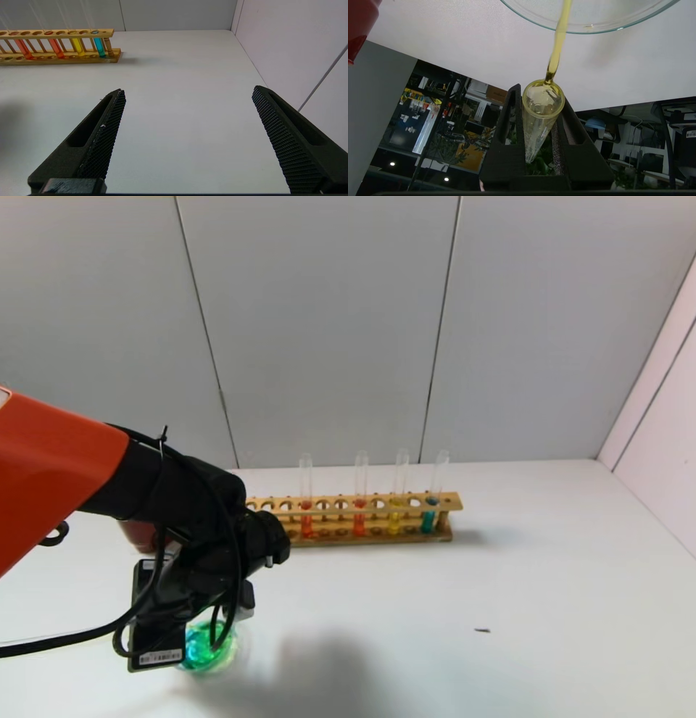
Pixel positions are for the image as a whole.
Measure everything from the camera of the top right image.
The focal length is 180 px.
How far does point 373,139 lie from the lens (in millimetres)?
700

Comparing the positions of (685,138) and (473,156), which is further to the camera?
(473,156)

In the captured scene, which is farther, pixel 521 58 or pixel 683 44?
pixel 521 58

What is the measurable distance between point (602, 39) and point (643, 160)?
3145 millimetres

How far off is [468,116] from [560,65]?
2799 mm

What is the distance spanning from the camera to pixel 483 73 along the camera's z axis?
0.39m

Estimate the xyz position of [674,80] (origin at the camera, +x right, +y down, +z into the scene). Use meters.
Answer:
(0.167, -0.017, 0.188)

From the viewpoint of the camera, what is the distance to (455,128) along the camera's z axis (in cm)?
272.3

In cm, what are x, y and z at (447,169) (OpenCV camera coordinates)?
(-134.8, 133.3, 321.0)

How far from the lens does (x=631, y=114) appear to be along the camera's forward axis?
96.14 inches

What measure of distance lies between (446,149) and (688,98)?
342.8cm

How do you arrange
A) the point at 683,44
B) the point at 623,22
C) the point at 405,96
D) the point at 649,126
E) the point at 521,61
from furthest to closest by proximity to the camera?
the point at 649,126
the point at 405,96
the point at 521,61
the point at 683,44
the point at 623,22

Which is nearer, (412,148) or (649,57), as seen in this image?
(649,57)

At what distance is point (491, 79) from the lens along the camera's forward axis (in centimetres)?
41.9

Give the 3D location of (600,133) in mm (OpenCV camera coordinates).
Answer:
(1009, 459, 2198)

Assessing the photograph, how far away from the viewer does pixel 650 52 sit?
0.16 m

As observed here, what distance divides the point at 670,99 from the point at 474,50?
302 millimetres

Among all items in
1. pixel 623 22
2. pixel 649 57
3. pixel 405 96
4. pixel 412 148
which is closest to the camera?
pixel 623 22

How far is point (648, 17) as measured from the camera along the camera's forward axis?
7.8cm

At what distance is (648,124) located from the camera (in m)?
2.67

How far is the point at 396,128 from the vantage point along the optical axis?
3.16 metres

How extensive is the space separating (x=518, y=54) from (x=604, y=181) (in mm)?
206

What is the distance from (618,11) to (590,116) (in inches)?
84.31
